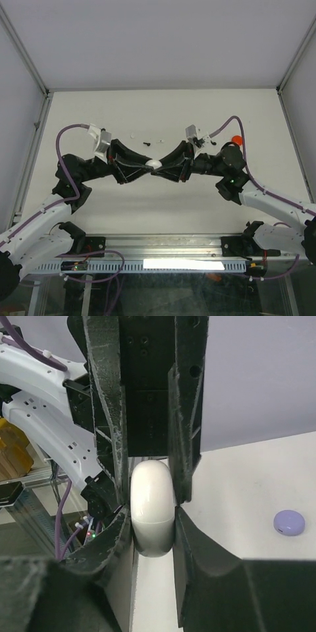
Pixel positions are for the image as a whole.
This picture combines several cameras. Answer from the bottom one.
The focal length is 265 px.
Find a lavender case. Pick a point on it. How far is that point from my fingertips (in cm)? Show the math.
Where the fingertips would meet: pixel (154, 512), depth ≈ 14.9 cm
Lavender case: pixel (290, 522), depth ≈ 44.7 cm
Ahead = object depth - fingertip depth = 44.7 - 14.9 = 29.8 cm
Right of the fingertips ≈ 22.8 cm
Down from the fingertips ≈ 5.4 cm
Straight-line distance = √(ahead² + right² + down²) = √(29.8² + 22.8² + 5.4²) = 37.9 cm
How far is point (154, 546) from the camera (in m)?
0.118
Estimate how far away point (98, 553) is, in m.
0.082
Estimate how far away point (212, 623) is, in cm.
5.9
